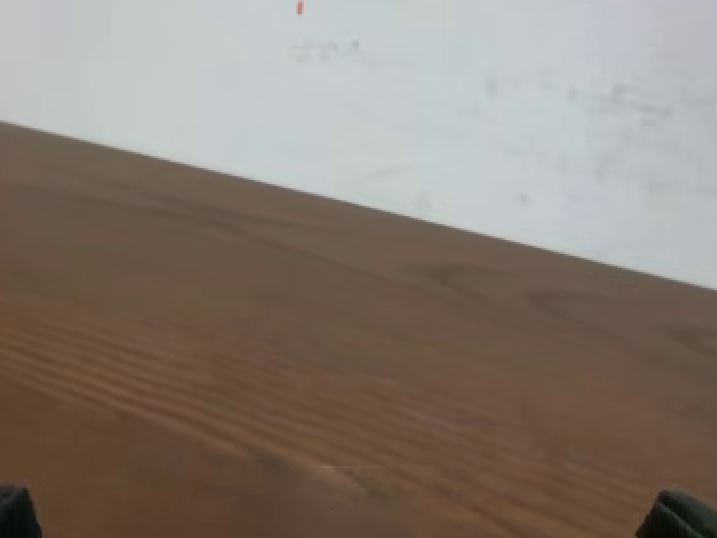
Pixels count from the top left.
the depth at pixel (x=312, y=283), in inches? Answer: About 19.6 in.
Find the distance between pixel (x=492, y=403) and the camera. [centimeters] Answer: 40.2 cm.
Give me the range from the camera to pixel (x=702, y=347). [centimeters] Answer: It's roughly 50.3 cm from the lens.
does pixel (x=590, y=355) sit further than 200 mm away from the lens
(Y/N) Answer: Y
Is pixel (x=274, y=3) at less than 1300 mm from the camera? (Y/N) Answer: Y
